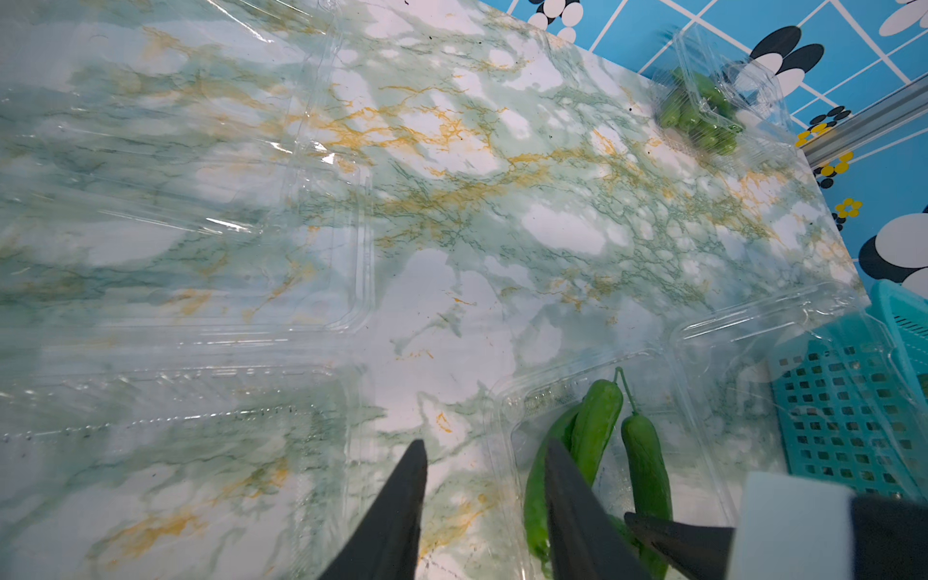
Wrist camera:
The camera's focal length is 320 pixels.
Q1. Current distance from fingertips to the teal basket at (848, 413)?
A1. About 13.5 in straight-line.

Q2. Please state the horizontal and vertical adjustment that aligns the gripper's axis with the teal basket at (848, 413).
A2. Go 11.6 in to the right and 4.9 in down.

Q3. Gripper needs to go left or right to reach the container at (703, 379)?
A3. For the container at (703, 379), it's right.

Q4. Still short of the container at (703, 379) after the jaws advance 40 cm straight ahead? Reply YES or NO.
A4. NO

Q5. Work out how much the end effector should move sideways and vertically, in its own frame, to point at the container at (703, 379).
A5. To line the gripper up with the container at (703, 379) in its own frame, it should move 8.0 in to the right and 5.0 in down.

